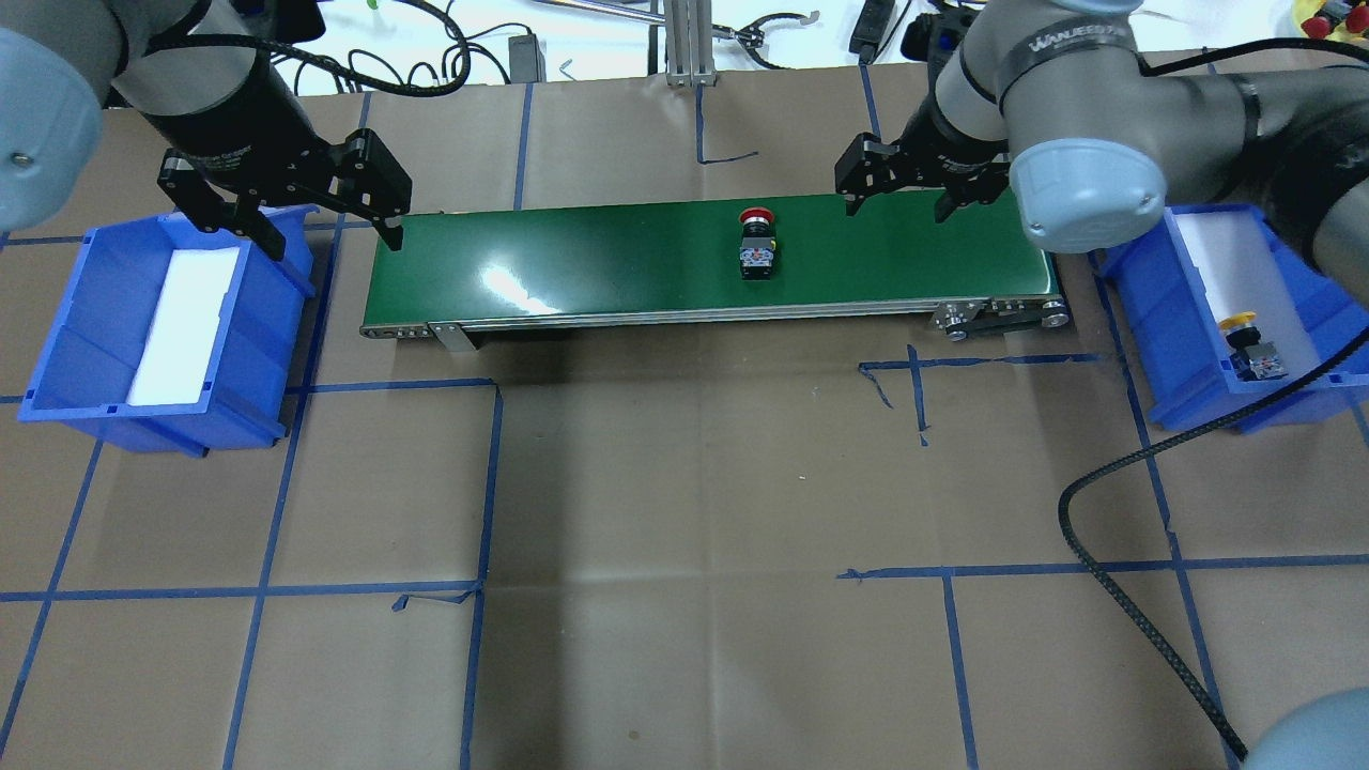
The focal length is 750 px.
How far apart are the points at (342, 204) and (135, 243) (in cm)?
59.8
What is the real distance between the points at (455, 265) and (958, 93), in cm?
59.0
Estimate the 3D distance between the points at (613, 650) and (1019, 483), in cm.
46.8
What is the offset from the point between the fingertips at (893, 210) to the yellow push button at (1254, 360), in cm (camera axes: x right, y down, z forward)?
40.2, 14.6, 6.3
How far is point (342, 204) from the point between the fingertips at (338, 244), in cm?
7.7
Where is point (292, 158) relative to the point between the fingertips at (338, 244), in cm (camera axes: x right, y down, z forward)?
2.6, -3.1, -11.5
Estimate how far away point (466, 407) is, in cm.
88.3
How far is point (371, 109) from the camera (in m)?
1.090
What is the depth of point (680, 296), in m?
0.852
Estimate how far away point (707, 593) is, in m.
0.777
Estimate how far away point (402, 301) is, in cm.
86.7
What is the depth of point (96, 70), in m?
0.302
